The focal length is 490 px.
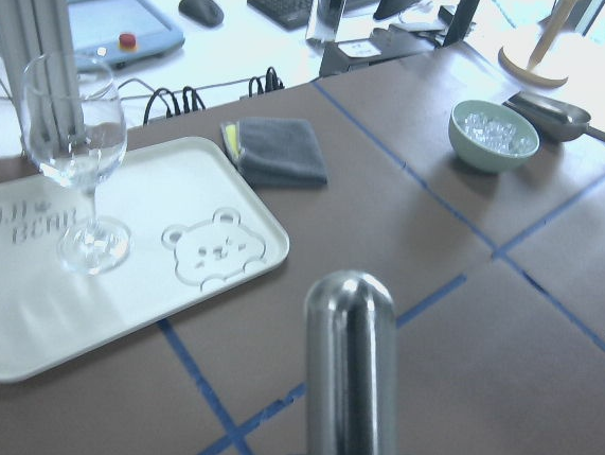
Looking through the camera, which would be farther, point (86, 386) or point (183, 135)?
point (183, 135)

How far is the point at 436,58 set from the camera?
95.7 centimetres

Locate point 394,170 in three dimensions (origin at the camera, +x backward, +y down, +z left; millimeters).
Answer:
(-699, -82, -132)

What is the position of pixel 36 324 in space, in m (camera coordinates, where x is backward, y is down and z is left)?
(-0.447, 0.086, 0.238)

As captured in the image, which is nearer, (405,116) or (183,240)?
(183,240)

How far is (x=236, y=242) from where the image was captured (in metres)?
0.552

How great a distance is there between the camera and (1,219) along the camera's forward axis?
0.516 meters

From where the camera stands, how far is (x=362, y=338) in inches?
4.01

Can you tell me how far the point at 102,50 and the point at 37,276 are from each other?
22.28 inches

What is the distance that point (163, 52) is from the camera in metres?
0.955

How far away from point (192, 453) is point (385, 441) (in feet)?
1.137

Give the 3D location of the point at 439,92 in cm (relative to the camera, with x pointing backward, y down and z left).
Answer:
(-87.0, -24.0, -24.4)

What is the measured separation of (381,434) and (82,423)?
0.375 m

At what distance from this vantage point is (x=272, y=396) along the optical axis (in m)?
0.444

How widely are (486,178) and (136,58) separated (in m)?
0.656

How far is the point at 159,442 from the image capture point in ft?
1.314

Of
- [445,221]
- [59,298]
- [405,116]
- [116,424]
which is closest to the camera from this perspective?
[116,424]

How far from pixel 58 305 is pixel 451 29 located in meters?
0.983

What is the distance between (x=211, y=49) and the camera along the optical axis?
3.316 ft

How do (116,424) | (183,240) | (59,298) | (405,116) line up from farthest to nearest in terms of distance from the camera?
(405,116) → (183,240) → (59,298) → (116,424)

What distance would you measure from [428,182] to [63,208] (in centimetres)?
46.6

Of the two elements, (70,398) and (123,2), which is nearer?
(70,398)

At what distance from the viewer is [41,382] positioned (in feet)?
1.364
